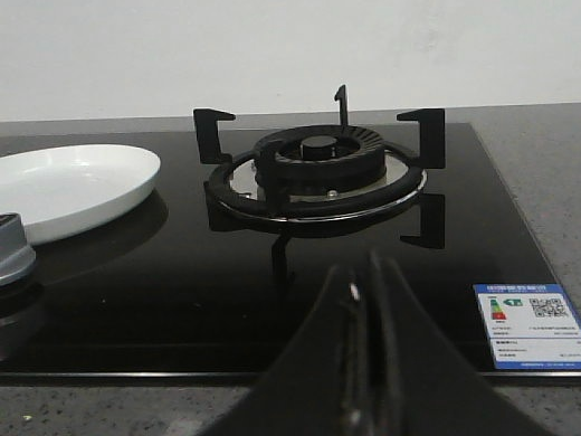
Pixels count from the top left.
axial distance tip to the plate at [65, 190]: 33 centimetres
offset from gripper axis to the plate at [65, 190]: 25 centimetres to the left / 12 centimetres down
